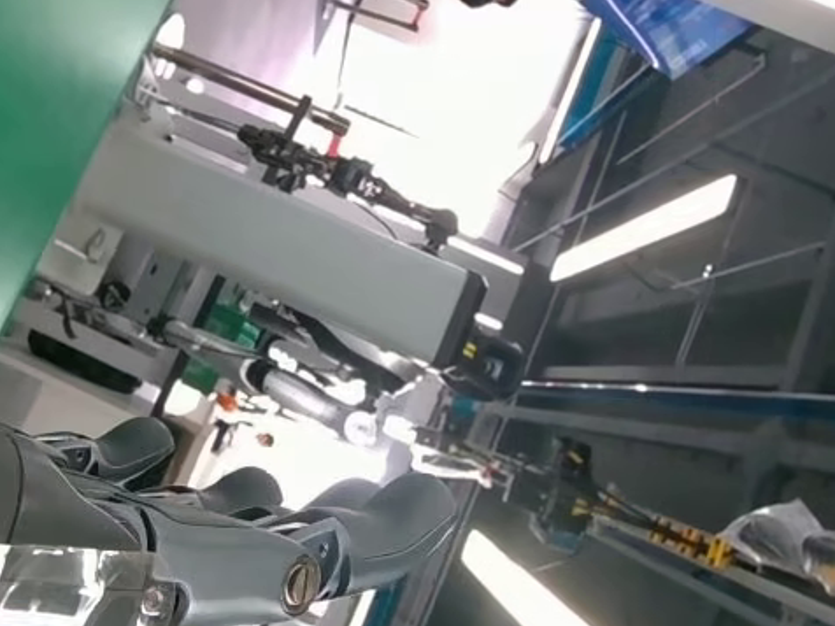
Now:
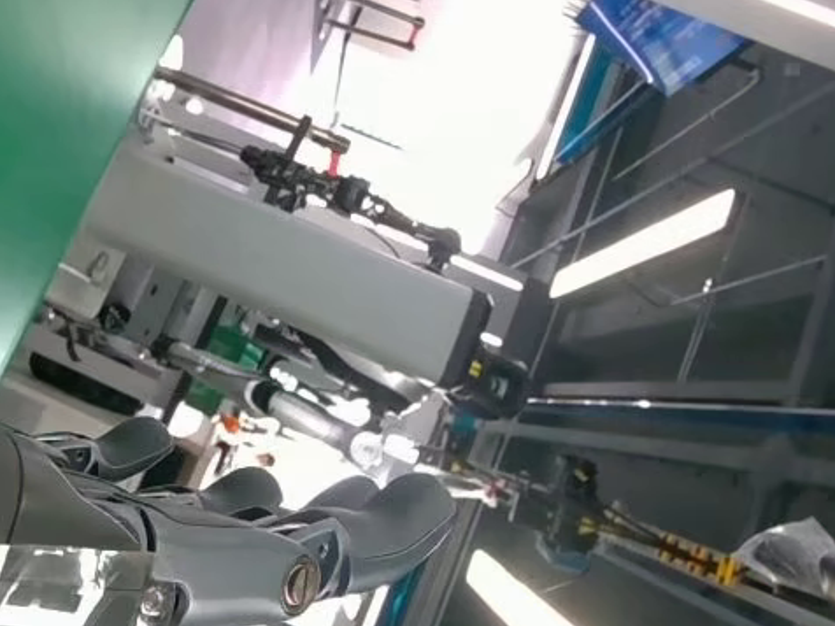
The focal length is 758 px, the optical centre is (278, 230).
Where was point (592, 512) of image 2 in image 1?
[585, 494]
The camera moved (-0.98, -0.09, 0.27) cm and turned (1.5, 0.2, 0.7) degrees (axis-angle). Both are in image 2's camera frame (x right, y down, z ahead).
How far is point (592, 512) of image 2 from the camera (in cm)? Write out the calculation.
Match in image 1: (585, 494)
Lens distortion: small
Without the rotation = (585, 494) rotated by (-1.5, -0.2, -0.7) degrees = (588, 512)
Shift in x = 588 - 592 = -4 px, too small to triangulate
Depth by eye ≈ 269.1 cm
